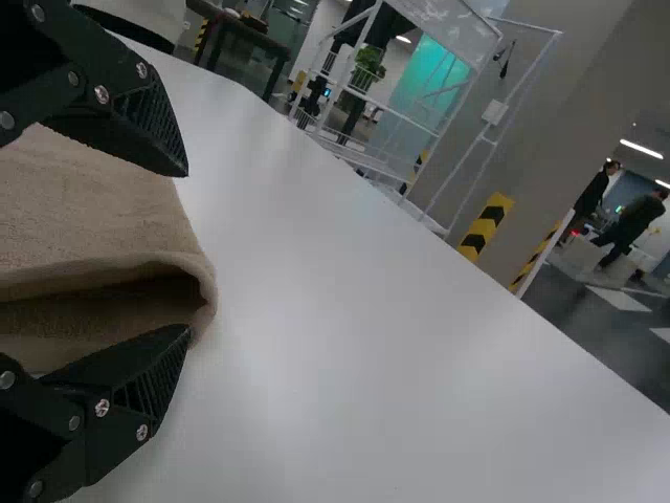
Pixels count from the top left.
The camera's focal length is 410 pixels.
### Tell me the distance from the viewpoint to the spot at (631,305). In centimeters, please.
Around 639.7 cm.

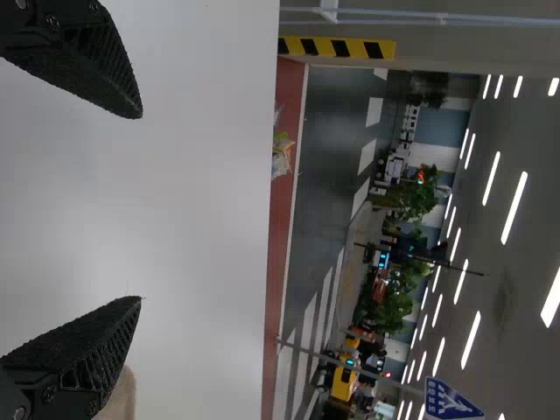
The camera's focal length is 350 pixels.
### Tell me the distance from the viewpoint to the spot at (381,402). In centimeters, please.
Around 852.9 cm.

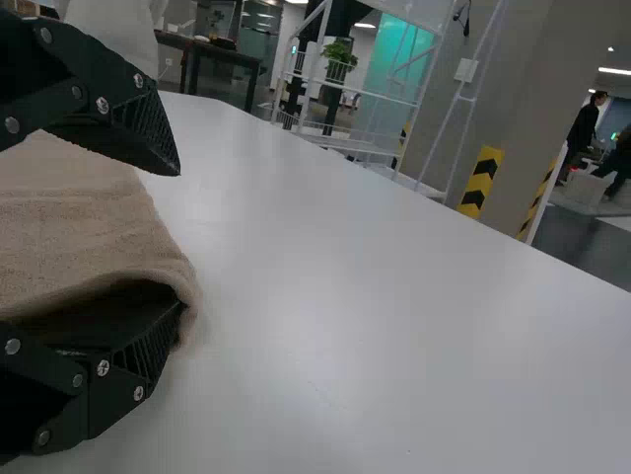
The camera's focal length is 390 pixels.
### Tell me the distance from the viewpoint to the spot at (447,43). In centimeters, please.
Around 230.6 cm.

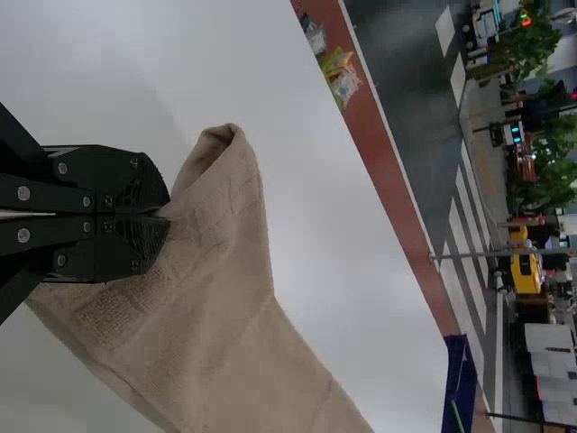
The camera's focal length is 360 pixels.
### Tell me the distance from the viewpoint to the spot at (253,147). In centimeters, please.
Around 43.8 cm.

